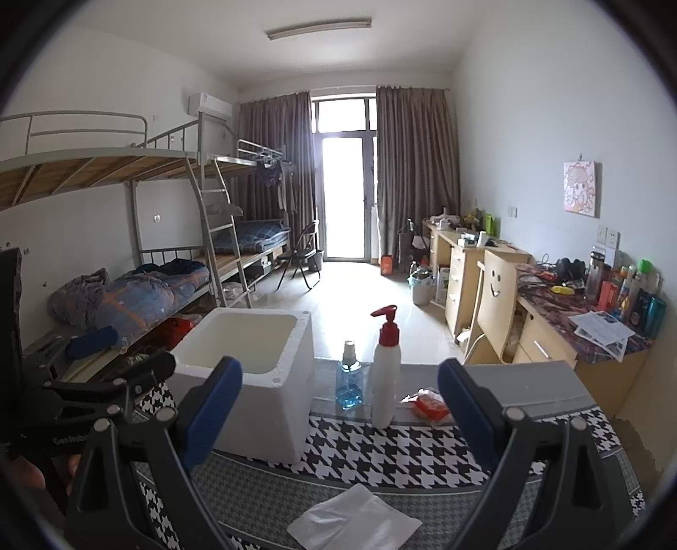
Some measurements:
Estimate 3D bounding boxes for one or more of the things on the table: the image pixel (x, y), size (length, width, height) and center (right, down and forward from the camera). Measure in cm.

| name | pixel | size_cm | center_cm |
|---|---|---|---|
| clear blue spray bottle | [349, 383] | [4.4, 2.0, 11.8] | [1.9, 16.3, 38.6] |

